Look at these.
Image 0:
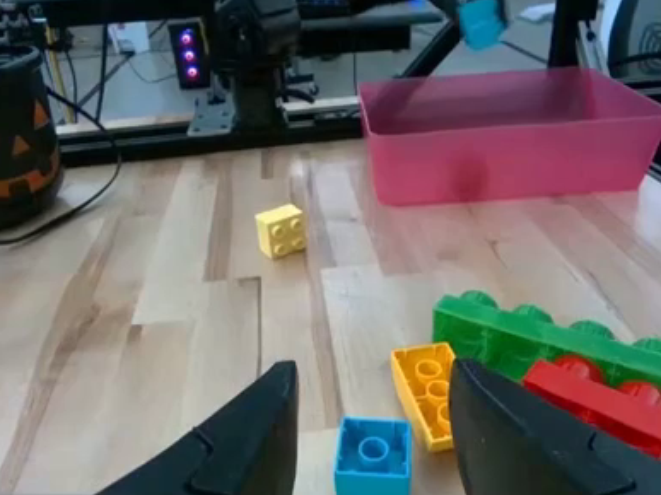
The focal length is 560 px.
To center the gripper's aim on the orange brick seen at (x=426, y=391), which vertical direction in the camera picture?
Down
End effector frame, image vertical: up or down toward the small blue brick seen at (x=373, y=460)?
Down
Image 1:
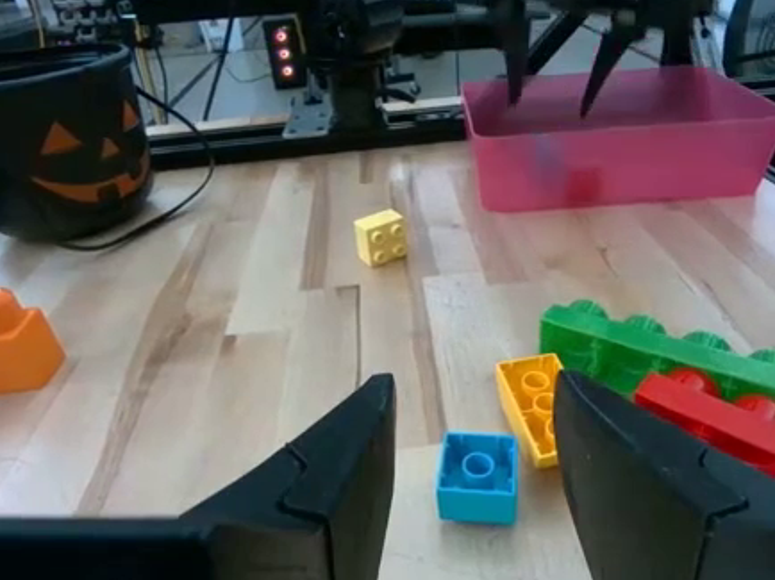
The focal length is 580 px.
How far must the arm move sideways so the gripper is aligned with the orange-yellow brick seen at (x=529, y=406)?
Right: 3.7 cm
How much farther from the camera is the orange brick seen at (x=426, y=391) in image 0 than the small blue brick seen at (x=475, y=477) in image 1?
3.5 cm
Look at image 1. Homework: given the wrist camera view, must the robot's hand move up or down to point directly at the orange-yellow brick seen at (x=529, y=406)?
Down
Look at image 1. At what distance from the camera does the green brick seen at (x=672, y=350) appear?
27.6 cm
